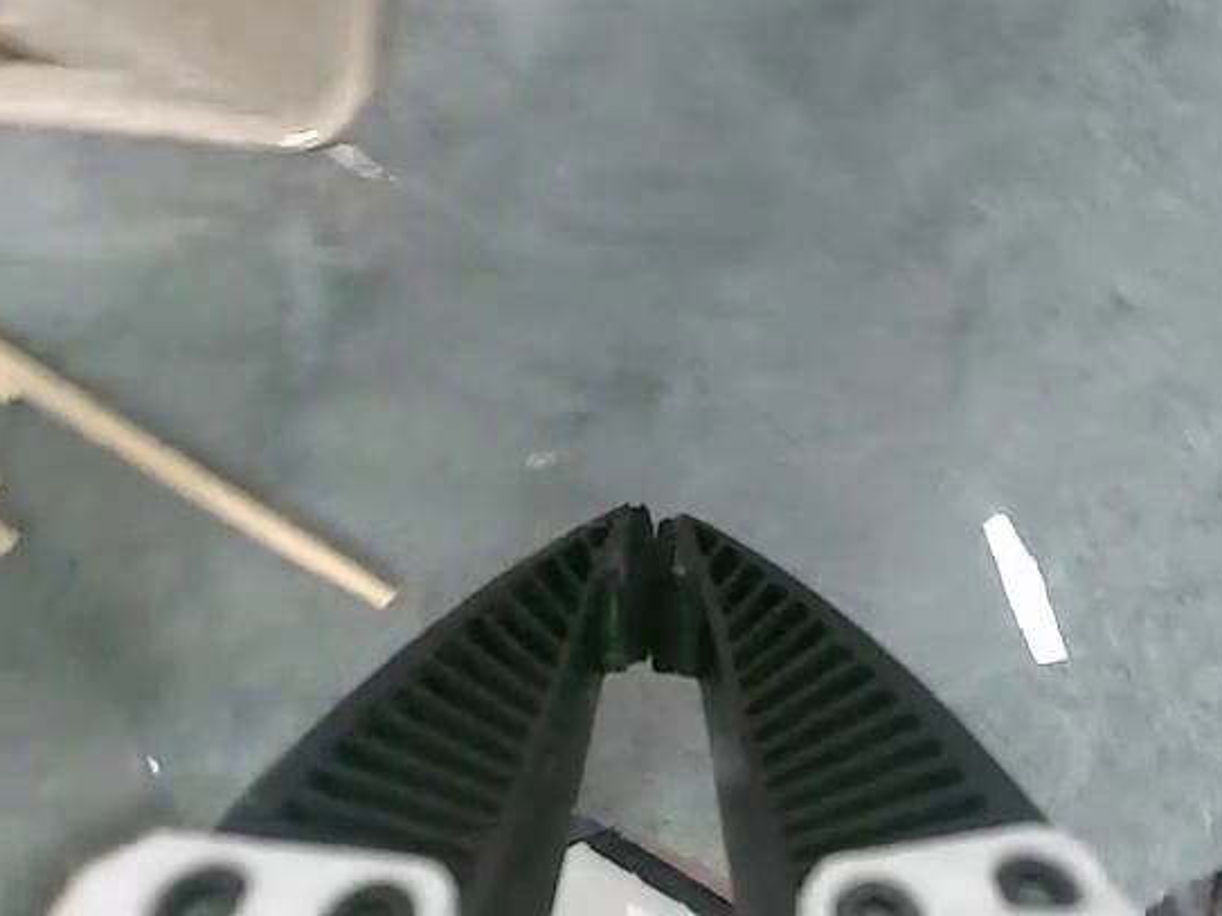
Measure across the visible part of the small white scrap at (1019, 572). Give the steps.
Actual size ≈ 4.4 cm
Edges: (999, 514), (1052, 665)
Size in pixels = √((1052 - 999)² + (665 - 514)²) = 160 px
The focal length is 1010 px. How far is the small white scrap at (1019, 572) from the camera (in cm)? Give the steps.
Distance from the camera = focal length × actual size / size in pixels = 1010 × 4.4 / 160 = 27.8 cm
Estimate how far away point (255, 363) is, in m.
0.253
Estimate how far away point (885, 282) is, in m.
0.265
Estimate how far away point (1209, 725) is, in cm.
28.3
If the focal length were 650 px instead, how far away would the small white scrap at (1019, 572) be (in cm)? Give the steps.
Distance from the camera = focal length × actual size / size in pixels = 650 × 4.4 / 160 = 17.9 cm
